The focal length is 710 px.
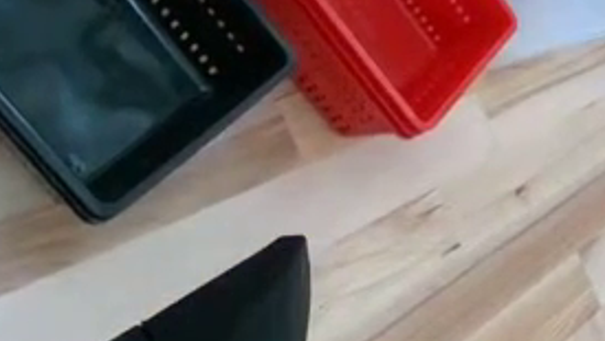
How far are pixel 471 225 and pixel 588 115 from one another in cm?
16.9

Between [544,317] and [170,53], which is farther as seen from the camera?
[544,317]

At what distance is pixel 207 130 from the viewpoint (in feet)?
0.960

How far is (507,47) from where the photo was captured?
0.461m

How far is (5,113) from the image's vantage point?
26.0 centimetres

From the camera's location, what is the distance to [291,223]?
37.9 centimetres

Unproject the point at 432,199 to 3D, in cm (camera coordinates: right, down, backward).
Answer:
(8.0, 1.7, -43.2)

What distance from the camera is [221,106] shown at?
0.320 m

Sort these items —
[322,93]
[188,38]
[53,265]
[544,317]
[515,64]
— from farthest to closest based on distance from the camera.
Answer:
[515,64]
[544,317]
[322,93]
[188,38]
[53,265]

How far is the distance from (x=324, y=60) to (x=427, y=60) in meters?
0.100

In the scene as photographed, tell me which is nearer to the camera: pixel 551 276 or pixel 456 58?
pixel 456 58

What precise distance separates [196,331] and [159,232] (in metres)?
0.272

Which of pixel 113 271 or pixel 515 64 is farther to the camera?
pixel 515 64

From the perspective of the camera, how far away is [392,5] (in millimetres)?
435

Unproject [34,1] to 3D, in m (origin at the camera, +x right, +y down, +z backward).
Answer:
(-0.119, -0.077, -0.338)

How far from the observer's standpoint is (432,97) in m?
0.372

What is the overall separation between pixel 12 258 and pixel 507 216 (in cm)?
29.4

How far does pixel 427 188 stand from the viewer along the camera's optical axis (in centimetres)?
43.2

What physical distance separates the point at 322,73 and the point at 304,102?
0.036 metres

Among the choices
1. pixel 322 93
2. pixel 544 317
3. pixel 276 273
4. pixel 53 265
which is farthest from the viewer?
pixel 544 317

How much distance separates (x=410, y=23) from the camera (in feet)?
1.432

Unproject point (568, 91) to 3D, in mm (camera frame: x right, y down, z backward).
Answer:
(207, -61, -529)

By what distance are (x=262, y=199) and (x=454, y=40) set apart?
6.09 inches
